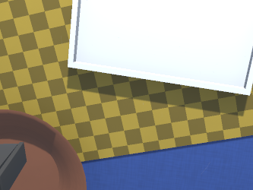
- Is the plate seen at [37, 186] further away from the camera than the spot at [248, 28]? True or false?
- True
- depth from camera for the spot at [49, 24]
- 0.305 metres
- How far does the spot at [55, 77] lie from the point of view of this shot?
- 0.316 metres
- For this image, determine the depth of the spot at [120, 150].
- 0.324 metres
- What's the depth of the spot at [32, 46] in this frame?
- 0.312 metres
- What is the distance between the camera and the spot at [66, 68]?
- 0.313 metres
